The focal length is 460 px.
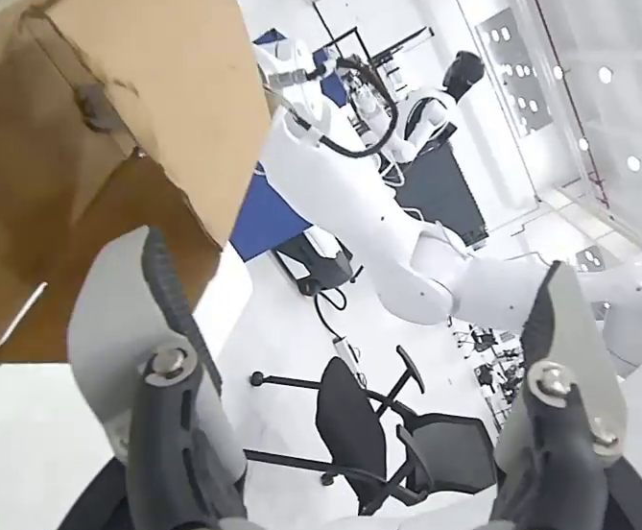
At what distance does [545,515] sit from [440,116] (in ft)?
8.218

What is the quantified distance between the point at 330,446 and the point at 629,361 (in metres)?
1.141

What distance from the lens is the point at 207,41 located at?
0.154m

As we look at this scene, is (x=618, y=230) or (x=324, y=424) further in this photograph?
(x=618, y=230)

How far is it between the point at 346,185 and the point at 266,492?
154.9 centimetres

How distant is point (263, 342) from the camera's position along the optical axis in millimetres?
2169

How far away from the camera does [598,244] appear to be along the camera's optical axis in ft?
19.246

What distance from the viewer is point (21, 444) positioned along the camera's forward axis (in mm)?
352

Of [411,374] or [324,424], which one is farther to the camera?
[411,374]

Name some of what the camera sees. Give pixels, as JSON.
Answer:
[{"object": "carton", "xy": [8, 168]}]

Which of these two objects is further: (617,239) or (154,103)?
(617,239)

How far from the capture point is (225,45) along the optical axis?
165 mm

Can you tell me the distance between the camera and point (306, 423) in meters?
2.183

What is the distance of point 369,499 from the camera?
1.467 m

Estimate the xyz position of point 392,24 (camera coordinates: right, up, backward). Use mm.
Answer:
(998, 3358, -6281)

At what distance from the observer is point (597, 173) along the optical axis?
6096 mm

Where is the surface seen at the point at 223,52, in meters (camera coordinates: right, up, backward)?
(-0.034, 0.074, -0.163)

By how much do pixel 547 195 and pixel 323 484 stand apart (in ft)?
18.154
